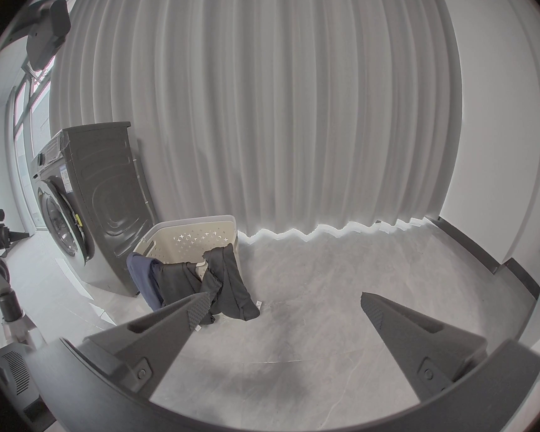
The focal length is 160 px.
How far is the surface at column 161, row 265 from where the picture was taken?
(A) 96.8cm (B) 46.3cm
(B)

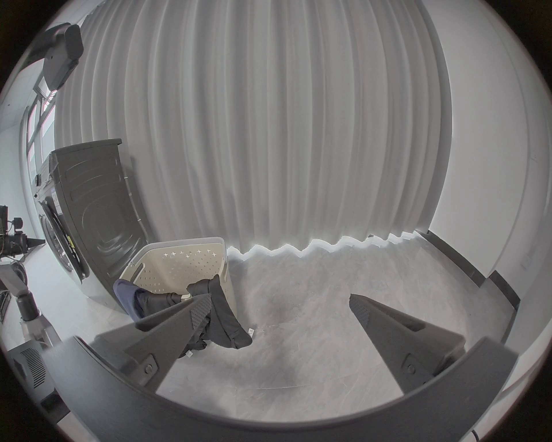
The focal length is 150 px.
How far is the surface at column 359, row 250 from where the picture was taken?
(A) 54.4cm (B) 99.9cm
(B)

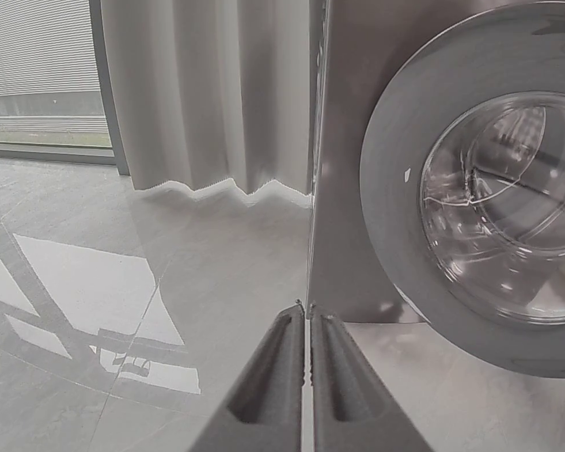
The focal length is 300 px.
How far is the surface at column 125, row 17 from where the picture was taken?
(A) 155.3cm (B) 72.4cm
(B)

